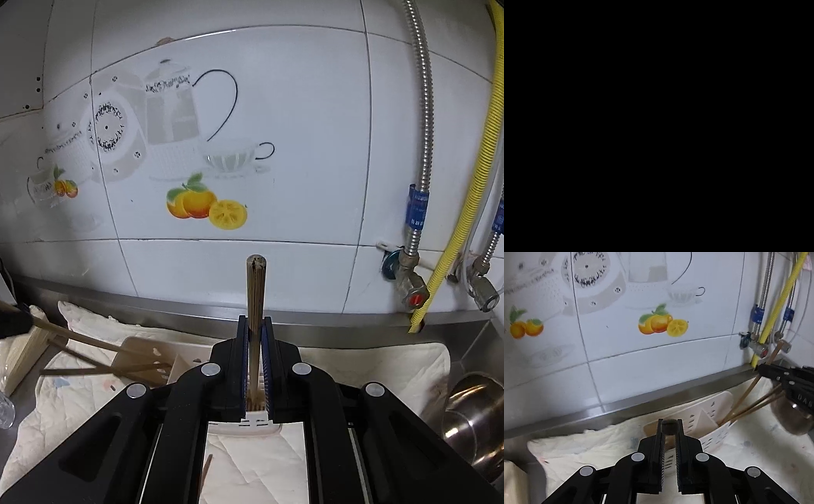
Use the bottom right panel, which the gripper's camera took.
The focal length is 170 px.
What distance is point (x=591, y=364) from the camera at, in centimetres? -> 29 centimetres.
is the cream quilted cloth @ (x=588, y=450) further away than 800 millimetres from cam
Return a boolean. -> False
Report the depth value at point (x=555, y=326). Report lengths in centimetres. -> 22 centimetres.
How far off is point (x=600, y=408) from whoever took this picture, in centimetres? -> 34 centimetres.
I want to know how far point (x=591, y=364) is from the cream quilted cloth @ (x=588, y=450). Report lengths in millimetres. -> 207 millimetres.
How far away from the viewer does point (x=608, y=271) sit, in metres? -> 0.21 metres.
